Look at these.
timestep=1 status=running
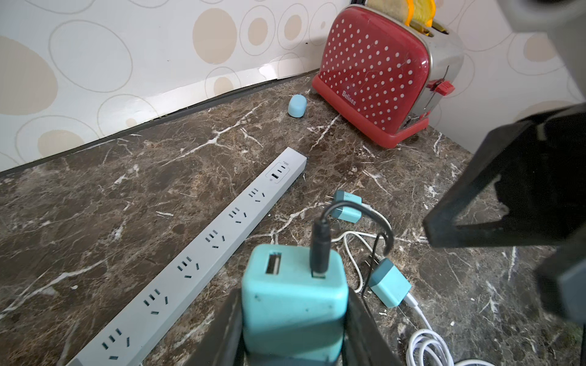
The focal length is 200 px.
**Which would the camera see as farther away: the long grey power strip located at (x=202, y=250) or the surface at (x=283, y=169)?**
The surface at (x=283, y=169).

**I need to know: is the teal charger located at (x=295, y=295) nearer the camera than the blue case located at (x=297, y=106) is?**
Yes.

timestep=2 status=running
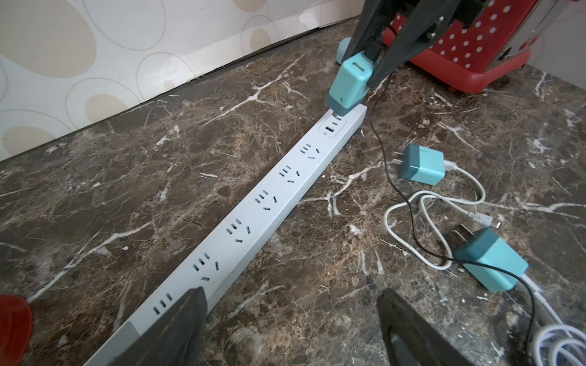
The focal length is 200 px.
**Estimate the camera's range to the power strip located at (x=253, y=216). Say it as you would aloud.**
Two hundred nineteen millimetres.

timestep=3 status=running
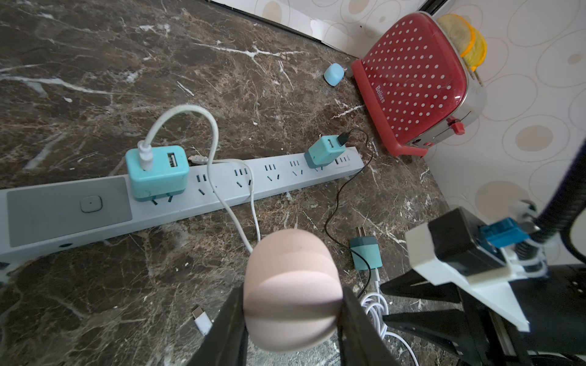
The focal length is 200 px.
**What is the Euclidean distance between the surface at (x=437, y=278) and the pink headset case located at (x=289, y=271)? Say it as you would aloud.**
One hundred twenty-seven millimetres.

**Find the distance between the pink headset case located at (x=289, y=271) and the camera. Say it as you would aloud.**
Seventy-five millimetres.

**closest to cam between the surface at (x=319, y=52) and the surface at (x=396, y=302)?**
The surface at (x=396, y=302).

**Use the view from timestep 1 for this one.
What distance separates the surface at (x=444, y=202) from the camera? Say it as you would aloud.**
One hundred eight millimetres.

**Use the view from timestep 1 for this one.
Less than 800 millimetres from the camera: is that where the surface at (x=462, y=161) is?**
Yes.

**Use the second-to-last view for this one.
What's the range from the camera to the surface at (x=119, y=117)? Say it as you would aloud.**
Three hundred thirty-five millimetres.

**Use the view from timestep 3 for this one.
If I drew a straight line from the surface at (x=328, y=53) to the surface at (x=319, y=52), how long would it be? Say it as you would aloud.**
Thirty-eight millimetres.

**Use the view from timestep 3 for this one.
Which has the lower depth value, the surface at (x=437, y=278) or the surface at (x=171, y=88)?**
The surface at (x=437, y=278).

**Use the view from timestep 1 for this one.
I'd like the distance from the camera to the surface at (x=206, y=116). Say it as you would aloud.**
Four hundred forty-nine millimetres.

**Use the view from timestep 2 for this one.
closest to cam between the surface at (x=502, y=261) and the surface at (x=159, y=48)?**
The surface at (x=502, y=261).

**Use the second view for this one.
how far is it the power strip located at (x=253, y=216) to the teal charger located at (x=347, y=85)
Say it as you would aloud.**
One hundred fifty-three millimetres.

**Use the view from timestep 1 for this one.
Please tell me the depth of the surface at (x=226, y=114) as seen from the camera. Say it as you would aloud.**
Four hundred sixty-three millimetres.

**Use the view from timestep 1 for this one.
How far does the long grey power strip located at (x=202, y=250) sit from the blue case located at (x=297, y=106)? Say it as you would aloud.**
Three hundred fifty-one millimetres.

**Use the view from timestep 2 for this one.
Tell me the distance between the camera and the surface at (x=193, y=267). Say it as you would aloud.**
One hundred ninety-two millimetres.

